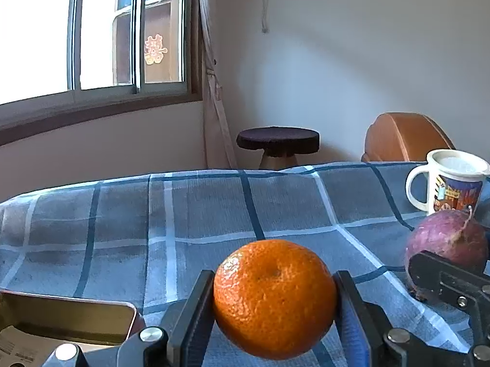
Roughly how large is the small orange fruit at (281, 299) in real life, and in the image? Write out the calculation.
Real size ≈ 4.3 cm
Endpoints: (213, 299), (337, 299)
Size in pixels = 337 - 213 = 124 px
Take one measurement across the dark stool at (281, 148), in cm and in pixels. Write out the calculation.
Real size ≈ 52.7 cm
Endpoints: (245, 148), (318, 148)
Size in pixels = 318 - 245 = 73 px
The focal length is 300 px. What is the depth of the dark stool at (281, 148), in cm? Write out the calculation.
Distance from the camera = focal length * real size / size in pixels = 300 * 52.7 / 73 = 216.6 cm
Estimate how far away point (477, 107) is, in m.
2.027
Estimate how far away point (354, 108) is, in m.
2.351
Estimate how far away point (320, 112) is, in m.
2.438
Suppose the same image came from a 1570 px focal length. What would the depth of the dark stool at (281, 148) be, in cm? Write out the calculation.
Distance from the camera = focal length * real size / size in pixels = 1570 * 52.7 / 73 = 1133.4 cm
